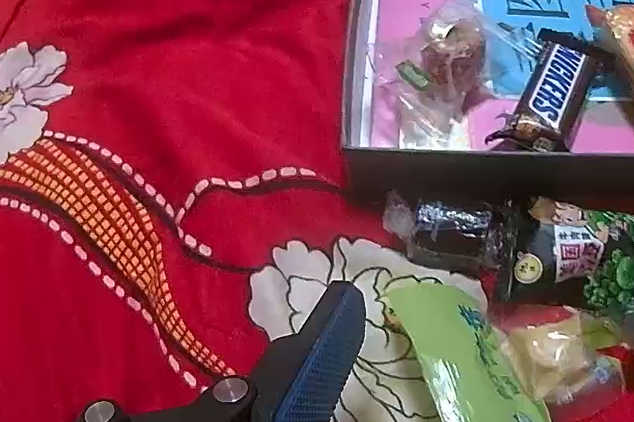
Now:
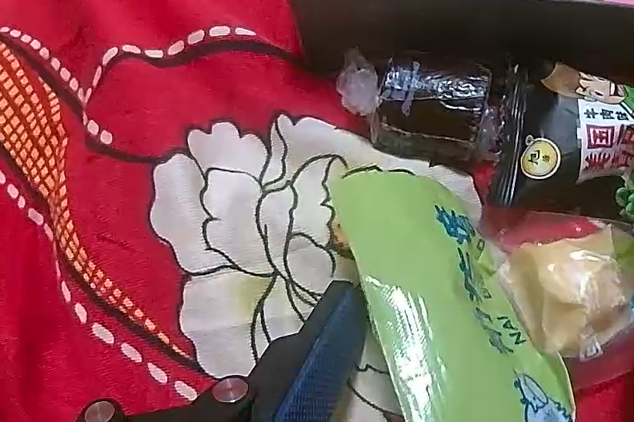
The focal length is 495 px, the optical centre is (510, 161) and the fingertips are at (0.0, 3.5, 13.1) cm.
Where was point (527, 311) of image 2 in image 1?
[520, 373]
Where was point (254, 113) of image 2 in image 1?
[320, 235]
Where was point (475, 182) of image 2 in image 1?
[483, 285]
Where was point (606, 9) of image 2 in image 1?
[573, 159]
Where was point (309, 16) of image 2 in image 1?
[357, 163]
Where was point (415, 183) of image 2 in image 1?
[442, 289]
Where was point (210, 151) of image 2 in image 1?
[289, 263]
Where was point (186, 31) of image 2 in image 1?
[259, 168]
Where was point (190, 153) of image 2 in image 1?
[276, 265]
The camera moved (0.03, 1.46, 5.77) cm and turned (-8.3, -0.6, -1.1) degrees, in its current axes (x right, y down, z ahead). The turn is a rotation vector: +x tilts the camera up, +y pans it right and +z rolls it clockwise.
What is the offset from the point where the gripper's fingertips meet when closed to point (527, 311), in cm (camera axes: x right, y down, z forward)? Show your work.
Same point in image 1: (520, 373)
Lens distortion: too large to triangulate
Estimated depth ≈ 10.7 cm
Right of the camera ≈ 0.4 cm
Down from the camera ≈ 3.4 cm
Offset = (right, down, depth) - fingertips = (0.4, 3.4, 10.7) - (0.0, 3.5, 13.1) = (0.4, -0.1, -2.4) cm
If I closed now, would that point be between the fingertips? yes
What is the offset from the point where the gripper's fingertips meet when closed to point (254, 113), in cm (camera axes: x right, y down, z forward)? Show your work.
Same point in image 1: (320, 235)
Lens distortion: too large to triangulate
Estimated depth ≈ 12.6 cm
Right of the camera ≈ -7.2 cm
Down from the camera ≈ -1.4 cm
Offset = (right, down, depth) - fingertips = (-7.2, -1.4, 12.6) - (0.0, 3.5, 13.1) = (-7.2, -4.9, -0.5) cm
If I closed now, would that point be between the fingertips? no
